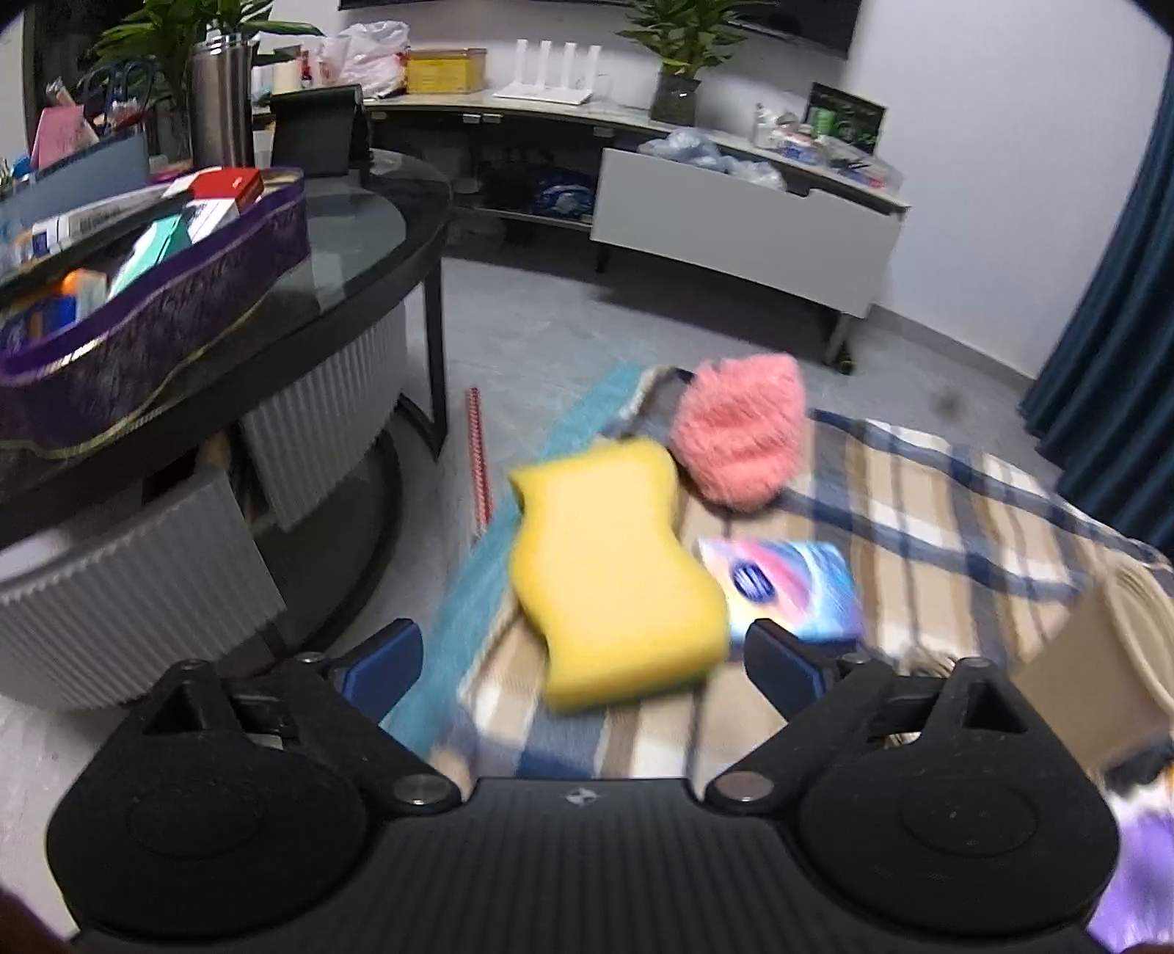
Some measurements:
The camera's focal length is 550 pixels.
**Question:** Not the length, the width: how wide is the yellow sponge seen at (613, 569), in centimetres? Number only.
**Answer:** 6.8

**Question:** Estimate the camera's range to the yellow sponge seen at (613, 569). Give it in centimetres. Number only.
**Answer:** 20.1

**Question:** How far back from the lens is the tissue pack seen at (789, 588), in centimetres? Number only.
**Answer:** 22.6

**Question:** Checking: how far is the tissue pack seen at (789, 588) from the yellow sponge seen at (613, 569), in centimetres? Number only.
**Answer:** 8.4

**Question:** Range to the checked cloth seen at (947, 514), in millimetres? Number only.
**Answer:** 317

